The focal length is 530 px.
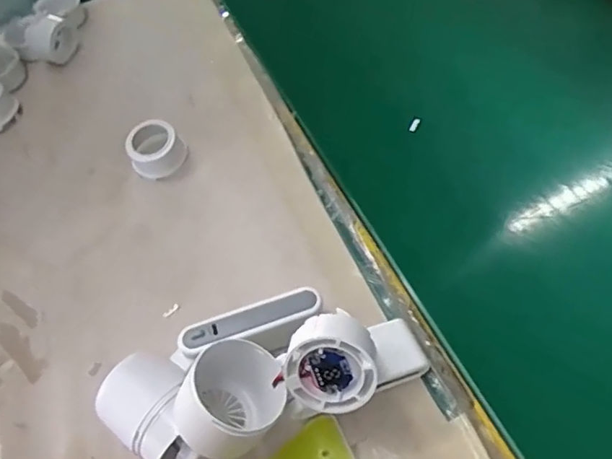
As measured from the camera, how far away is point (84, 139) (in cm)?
62.5

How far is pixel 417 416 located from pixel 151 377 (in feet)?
0.599

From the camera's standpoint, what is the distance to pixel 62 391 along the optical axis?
39.5cm

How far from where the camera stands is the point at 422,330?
39.6cm

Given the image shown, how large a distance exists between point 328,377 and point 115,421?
150 mm

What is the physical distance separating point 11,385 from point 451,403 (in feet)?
1.075

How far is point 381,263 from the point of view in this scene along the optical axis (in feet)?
1.414

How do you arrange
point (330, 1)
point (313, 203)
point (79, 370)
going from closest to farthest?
point (79, 370)
point (313, 203)
point (330, 1)

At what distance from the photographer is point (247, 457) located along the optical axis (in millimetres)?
360

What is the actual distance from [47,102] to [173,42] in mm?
173

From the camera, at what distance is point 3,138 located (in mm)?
588

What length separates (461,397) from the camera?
36.7cm

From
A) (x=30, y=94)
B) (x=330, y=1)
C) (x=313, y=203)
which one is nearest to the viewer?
(x=313, y=203)

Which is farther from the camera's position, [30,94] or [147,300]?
[30,94]

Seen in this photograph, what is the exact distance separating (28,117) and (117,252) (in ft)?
0.908

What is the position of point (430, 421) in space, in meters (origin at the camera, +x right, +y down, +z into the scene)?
(0.084, 0.130, 0.357)

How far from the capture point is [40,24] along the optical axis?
0.586m

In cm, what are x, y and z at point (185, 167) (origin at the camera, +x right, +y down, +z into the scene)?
(-11.5, -5.9, 50.2)

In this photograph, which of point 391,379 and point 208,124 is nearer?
point 391,379

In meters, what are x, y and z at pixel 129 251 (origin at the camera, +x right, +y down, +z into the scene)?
(-0.151, 0.019, 0.449)

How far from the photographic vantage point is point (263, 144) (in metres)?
0.508

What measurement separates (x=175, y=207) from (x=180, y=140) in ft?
0.225

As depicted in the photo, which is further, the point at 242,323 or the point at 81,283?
the point at 81,283
